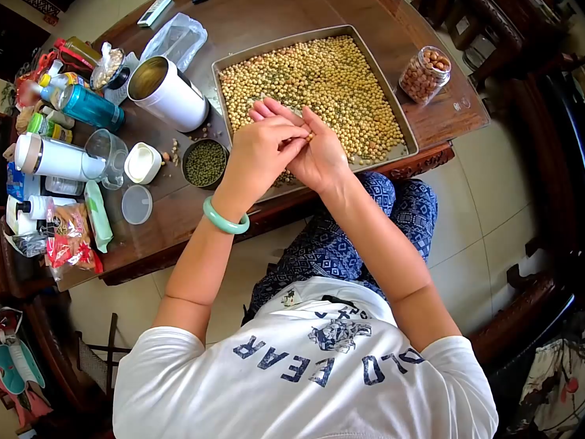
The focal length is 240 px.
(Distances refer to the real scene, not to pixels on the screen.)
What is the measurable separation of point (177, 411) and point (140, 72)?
1.444 ft

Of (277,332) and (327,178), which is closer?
(277,332)

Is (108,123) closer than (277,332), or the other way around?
(277,332)

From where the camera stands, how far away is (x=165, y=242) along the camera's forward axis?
0.405 meters

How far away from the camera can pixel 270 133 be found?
256 millimetres

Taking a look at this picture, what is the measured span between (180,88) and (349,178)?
0.278m

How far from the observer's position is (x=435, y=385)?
0.520 ft

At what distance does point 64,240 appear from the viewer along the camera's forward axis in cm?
32.9

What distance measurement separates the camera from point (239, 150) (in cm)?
26.4

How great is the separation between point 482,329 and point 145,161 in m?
1.205

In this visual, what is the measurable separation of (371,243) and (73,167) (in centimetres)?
58.6

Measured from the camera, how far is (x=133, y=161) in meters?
0.389

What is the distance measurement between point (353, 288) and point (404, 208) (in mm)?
204

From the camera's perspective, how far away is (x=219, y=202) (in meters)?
0.282

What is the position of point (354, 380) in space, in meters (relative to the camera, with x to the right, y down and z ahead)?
(0.063, 0.156, 0.190)

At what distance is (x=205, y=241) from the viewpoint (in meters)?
0.299

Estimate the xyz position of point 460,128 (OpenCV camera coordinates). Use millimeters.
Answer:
(332, -174, 362)

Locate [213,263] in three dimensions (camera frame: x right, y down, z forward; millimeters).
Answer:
(-112, 62, 326)

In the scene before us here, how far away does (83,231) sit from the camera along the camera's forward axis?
14.60 inches

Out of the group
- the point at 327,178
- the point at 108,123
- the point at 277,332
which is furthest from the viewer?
the point at 108,123

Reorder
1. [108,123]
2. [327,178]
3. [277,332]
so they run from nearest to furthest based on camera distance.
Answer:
[277,332]
[327,178]
[108,123]

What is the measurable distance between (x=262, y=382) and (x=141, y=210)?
0.370 meters
